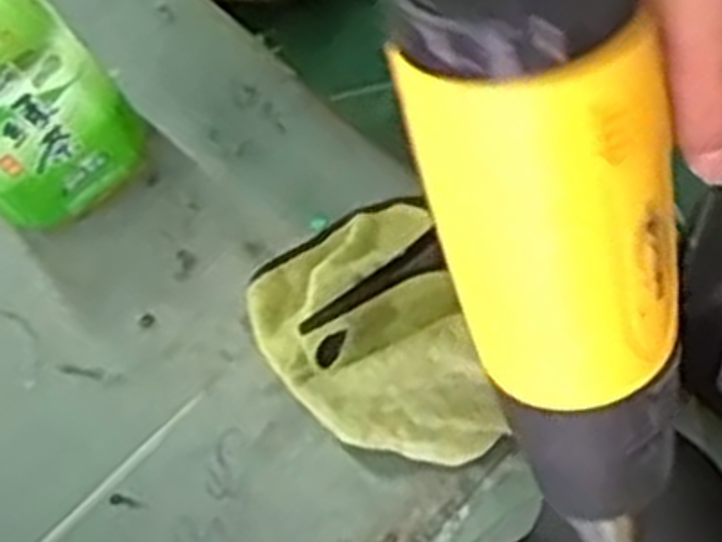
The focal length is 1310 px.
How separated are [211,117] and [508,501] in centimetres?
31.8

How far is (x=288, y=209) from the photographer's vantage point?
836mm

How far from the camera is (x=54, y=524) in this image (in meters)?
0.776

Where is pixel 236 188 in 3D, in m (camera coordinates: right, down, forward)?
(-0.074, -0.052, 0.844)

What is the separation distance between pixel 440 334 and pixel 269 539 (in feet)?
0.486

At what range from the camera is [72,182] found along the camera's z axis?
2.693 feet

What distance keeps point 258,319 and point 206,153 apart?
0.443ft

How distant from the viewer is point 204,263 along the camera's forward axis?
818 millimetres

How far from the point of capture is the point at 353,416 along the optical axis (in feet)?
2.301

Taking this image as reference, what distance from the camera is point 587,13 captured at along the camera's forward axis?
32.8 centimetres

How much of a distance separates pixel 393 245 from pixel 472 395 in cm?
11.1

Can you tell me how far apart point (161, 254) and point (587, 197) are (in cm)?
50.8

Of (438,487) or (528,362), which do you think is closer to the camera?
(528,362)

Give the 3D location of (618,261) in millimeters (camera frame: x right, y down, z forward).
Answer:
(74, -2, 376)

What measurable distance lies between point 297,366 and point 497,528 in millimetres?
135

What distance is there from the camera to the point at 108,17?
932 mm

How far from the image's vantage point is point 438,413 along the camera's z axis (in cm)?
70.1

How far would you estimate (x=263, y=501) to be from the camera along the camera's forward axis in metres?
0.748

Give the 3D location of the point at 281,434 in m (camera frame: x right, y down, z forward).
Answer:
(-0.040, 0.089, 0.758)
